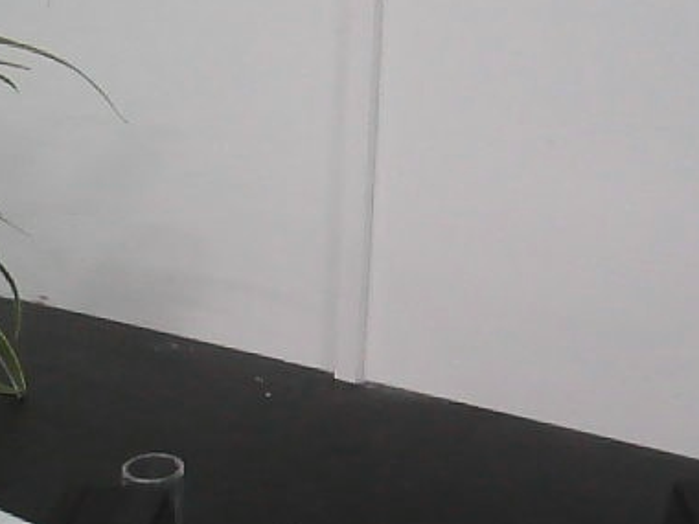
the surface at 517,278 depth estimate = 30 inches
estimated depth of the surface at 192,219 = 37 inches
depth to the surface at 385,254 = 33 inches
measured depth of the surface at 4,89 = 40 inches
